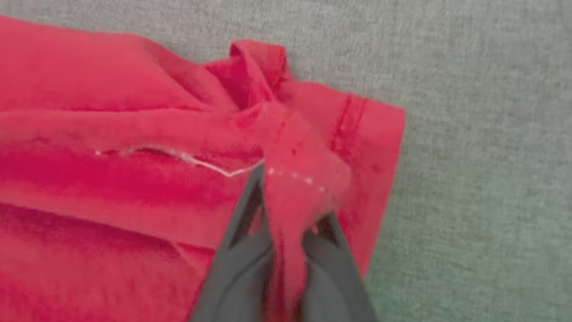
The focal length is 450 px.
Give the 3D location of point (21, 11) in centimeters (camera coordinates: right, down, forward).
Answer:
(-11.4, -6.4, 18.4)

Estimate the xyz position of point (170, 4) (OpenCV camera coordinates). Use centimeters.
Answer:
(-4.7, -6.3, 17.5)

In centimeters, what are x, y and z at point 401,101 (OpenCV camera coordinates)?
(3.9, -2.0, 15.5)

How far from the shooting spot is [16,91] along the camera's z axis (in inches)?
5.96

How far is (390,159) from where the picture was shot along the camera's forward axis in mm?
147

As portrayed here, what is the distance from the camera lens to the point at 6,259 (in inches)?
5.96

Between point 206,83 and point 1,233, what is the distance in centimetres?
8.6

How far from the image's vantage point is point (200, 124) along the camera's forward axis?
0.439 ft

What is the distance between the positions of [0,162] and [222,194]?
78 mm

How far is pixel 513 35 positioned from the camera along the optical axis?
0.16m

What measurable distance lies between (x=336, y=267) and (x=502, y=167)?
0.10 metres

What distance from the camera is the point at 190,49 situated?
16.9 centimetres

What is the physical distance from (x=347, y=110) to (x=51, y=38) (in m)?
0.11

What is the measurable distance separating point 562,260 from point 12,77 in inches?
7.32

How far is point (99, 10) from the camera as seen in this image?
0.18 metres

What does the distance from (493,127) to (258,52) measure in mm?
81

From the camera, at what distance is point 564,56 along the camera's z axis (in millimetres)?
152

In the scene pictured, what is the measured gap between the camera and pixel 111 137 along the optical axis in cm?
14.1
